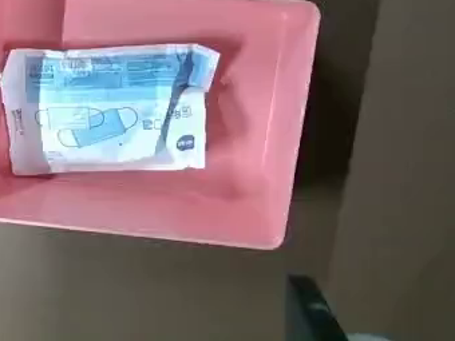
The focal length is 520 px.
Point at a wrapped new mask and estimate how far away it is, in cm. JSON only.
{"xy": [109, 111], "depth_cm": 55.7}
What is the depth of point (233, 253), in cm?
61.6
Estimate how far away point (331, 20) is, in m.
0.556
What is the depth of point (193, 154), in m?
0.544
